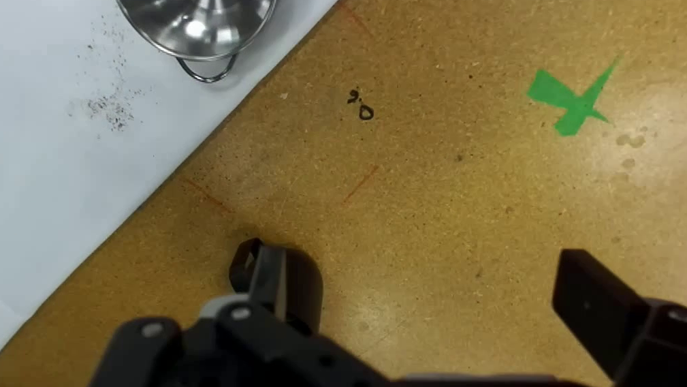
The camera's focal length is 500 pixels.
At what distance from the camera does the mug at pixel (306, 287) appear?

440 millimetres

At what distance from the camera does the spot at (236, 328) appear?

108 millimetres

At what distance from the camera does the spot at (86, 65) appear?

418 millimetres

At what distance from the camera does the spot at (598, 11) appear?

391 millimetres

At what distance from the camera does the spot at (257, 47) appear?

400 millimetres

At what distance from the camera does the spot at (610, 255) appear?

481 millimetres

